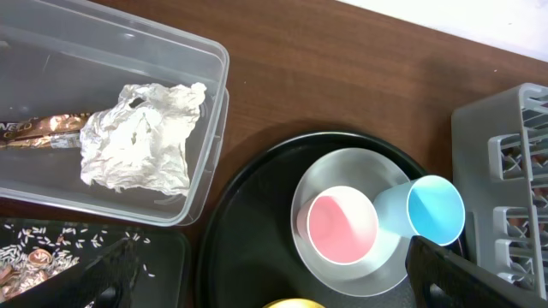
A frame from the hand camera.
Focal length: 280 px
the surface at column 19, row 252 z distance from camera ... 11 inches
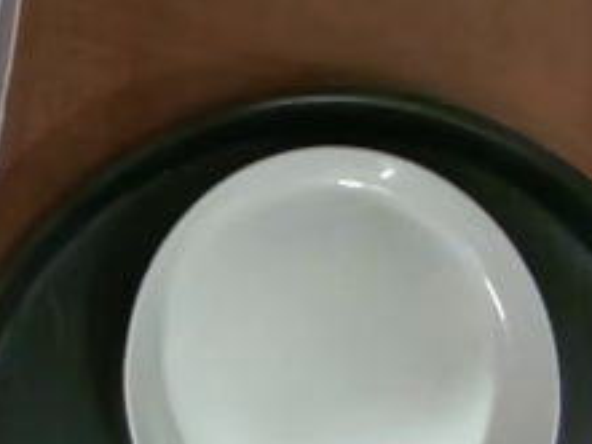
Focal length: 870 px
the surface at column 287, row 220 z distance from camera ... 15 inches
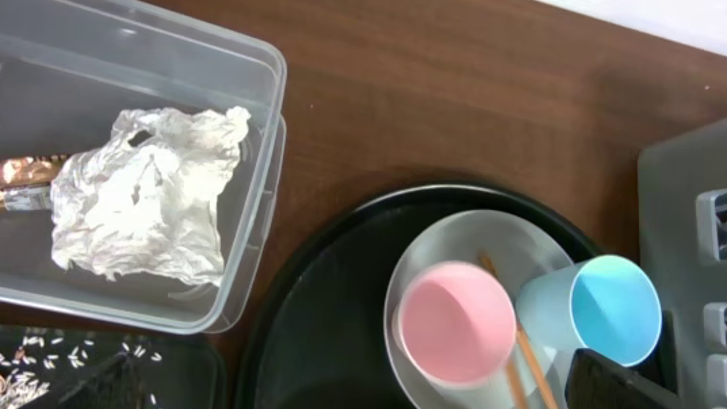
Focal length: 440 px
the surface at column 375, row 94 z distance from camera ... 16 inches
